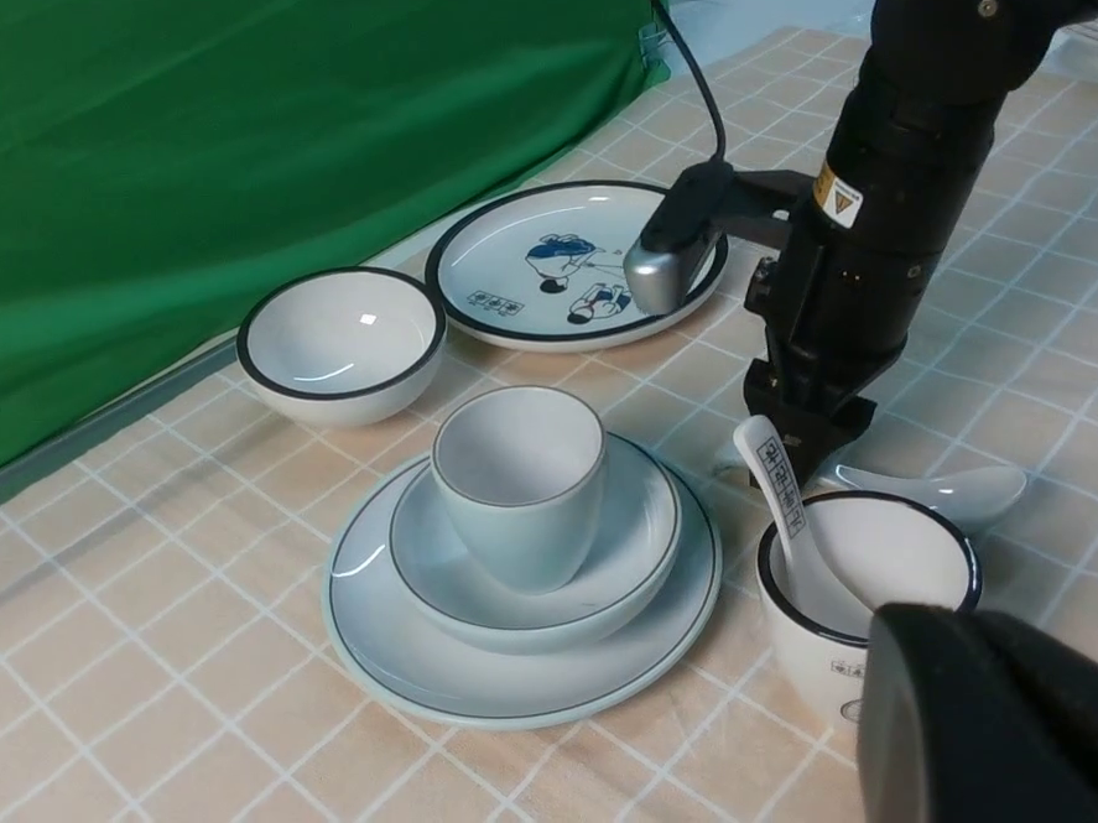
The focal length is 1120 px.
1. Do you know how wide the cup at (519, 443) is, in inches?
It's about 2.7 inches across.
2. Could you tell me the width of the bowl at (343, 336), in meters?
Approximately 0.110 meters.
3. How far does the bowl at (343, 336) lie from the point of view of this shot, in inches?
25.3 inches from the camera.
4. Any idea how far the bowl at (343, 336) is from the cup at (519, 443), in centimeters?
It's about 19.0 centimeters.
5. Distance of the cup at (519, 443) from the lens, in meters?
The cup at (519, 443) sits about 0.493 meters away.
